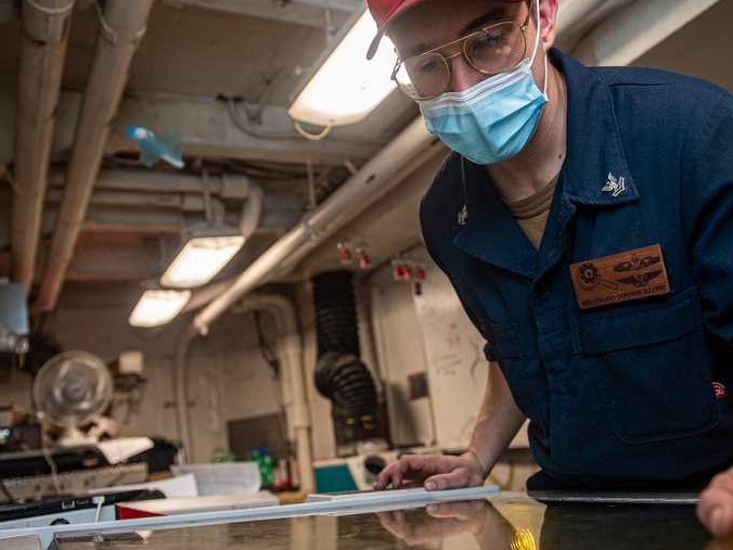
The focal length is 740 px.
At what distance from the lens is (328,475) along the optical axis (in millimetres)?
5151

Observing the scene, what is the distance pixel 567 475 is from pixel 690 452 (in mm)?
226

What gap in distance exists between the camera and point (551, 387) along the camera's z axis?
1.17 meters

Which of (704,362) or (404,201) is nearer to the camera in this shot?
(704,362)

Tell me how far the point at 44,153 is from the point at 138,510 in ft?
7.01

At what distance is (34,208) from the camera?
3.94 m

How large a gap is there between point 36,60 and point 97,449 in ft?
8.38

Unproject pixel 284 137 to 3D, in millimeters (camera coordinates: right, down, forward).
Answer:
(-456, -773, 4169)

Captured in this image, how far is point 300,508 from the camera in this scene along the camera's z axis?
1206mm

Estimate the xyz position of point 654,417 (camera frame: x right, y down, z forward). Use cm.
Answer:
(43, 21, 107)

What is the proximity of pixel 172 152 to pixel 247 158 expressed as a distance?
28.8 inches

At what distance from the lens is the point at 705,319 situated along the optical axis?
1.01m

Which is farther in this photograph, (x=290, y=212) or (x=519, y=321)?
(x=290, y=212)

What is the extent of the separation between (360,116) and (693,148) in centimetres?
215

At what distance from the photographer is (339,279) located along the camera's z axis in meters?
6.02

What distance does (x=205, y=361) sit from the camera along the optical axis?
8.12 meters

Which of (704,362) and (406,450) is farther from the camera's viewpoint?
(406,450)

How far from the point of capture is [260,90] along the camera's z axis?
4.13 m

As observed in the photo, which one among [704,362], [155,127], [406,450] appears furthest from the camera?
[406,450]

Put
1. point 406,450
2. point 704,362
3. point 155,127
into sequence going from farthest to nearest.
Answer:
point 406,450 → point 155,127 → point 704,362

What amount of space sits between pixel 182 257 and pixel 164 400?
3.74m

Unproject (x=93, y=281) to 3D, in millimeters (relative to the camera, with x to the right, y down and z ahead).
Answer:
(-2684, 65, 7439)

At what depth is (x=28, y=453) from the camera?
4.15m
